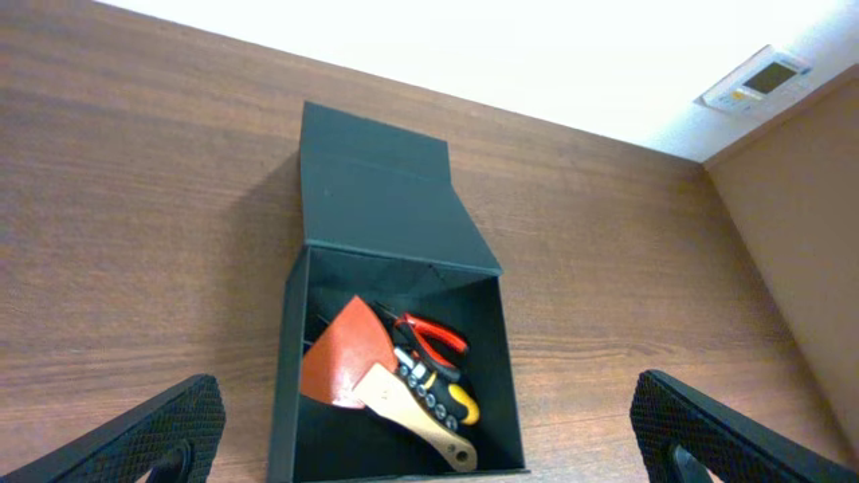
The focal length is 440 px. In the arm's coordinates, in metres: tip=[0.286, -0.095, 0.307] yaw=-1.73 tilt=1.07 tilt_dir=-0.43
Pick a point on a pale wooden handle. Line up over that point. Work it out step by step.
Pale wooden handle: at (383, 393)
Going straight down, the gripper lands at: (252, 474)
Offset right in the picture ≈ 0.092 m
Offset up in the picture ≈ 0.064 m
Picture right, in the arm's axes = (cos(yaw), sin(yaw)) = (cos(-1.73), sin(-1.73)) = (-0.159, -0.987)
Picture up, in the arm's axes = (-sin(yaw), cos(yaw)) = (0.987, -0.159)
Move = offset right × picture right + offset up × picture up = 0.092 × (-0.159, -0.987) + 0.064 × (0.987, -0.159) = (0.049, -0.101) m
New position = tip + move = (0.286, -0.095) + (0.049, -0.101) = (0.335, -0.196) m
Distance to move = √(0.049² + (-0.101)²) = 0.112 m
Already lined up (within 0.02 m)? 0.112 ≥ 0.02, so no
